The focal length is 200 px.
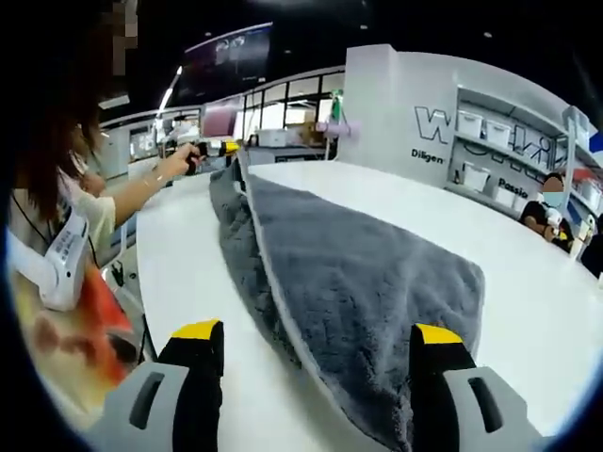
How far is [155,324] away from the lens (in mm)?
126

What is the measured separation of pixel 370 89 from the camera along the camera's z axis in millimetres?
2254

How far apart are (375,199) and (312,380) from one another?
1.597ft

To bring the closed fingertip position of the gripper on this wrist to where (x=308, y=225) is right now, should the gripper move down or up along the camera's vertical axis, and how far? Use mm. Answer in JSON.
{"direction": "up", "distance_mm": 70}

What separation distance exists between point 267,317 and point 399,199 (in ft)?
1.757

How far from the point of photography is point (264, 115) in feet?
15.146

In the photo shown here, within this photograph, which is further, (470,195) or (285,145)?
(285,145)

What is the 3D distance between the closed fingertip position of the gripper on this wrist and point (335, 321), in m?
0.036

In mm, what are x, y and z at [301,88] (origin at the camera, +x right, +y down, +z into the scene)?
(-260, -3345, 3648)

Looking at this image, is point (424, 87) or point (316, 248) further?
point (424, 87)

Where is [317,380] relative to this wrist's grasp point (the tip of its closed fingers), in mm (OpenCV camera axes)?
(-7, 45, -18)

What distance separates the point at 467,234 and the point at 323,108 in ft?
13.314

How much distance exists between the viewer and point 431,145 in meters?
2.113

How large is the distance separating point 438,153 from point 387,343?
2.776 meters

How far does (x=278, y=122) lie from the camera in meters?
4.401

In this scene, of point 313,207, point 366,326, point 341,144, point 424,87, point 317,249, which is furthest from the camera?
point 341,144

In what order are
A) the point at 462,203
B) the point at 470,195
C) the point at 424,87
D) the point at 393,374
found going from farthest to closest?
1. the point at 424,87
2. the point at 470,195
3. the point at 462,203
4. the point at 393,374

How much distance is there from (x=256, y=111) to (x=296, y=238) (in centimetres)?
590.2

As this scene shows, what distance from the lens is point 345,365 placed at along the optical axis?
0.394 feet

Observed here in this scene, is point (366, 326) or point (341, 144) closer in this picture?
point (366, 326)

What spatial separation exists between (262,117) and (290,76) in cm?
151.9

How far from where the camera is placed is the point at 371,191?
0.602m

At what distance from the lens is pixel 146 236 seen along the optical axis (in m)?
0.253

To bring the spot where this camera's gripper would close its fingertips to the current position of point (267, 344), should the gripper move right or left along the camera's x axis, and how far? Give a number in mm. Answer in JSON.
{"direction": "left", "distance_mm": 46}

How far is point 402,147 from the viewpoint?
7.830 feet

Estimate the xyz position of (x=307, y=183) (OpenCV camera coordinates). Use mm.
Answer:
(-15, -165, 623)

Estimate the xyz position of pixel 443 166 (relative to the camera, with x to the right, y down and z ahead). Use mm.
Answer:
(1717, -898, 2098)
